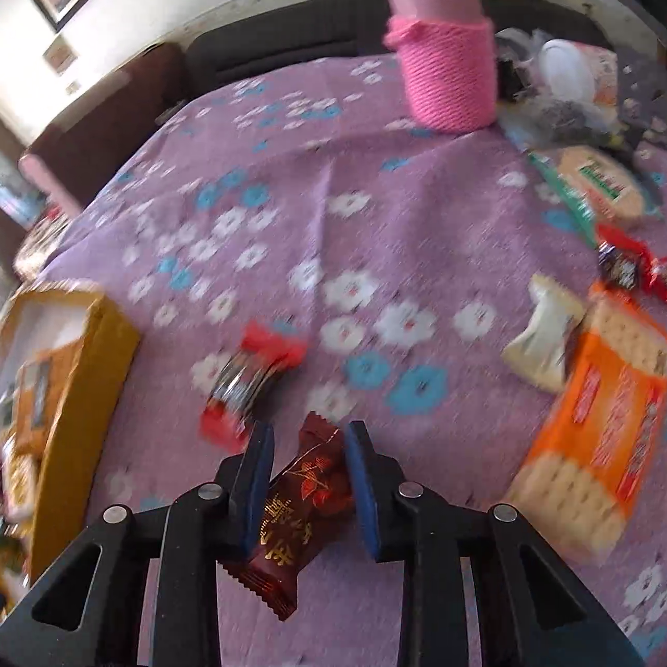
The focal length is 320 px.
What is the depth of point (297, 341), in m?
0.153
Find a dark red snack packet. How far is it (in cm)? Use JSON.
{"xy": [299, 506], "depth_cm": 10.2}
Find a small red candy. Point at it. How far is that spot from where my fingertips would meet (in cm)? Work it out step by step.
Where the fingertips would meet: at (309, 436), depth ~ 12.9 cm
Small red candy: at (252, 381), depth ~ 14.7 cm
Forward = object depth - fingertip depth = 14.7 - 12.9 = 1.8 cm
Right of the fingertips ~ -2.6 cm
Down from the fingertips ~ -2.1 cm
Straight-line distance = sqrt(forward**2 + right**2 + down**2) = sqrt(1.8**2 + (-2.6)**2 + (-2.1)**2) = 3.8 cm
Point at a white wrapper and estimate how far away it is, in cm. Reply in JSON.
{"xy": [544, 334], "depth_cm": 10.9}
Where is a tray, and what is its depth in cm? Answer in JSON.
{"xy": [75, 386], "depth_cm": 15.4}
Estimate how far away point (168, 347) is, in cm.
19.2
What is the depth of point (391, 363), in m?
0.143
